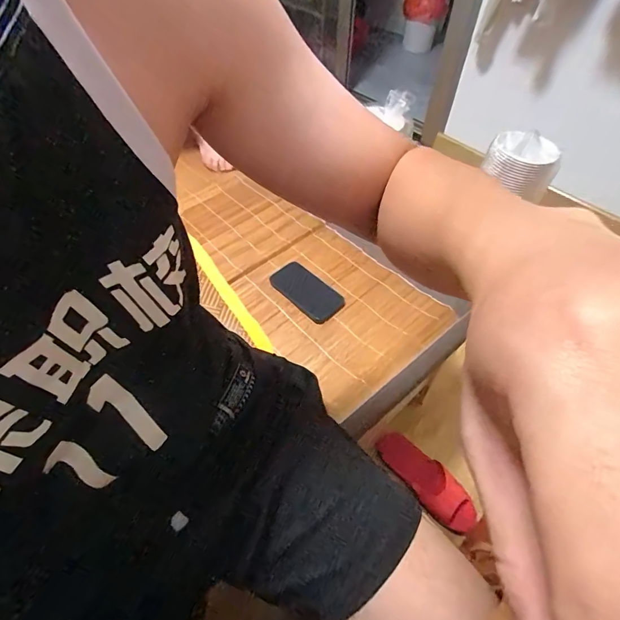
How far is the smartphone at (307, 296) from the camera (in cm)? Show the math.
Edges: (279, 269), (335, 314)
Real span parallel to the image plane ≈ 14.0 cm
Span in pixels = √((335 - 279)² + (314 - 269)²) = 72 px
Focal length ≈ 400 px
Distance = focal length · real span / span in pixels = 400 · 14.0 / 72 = 77.8 cm
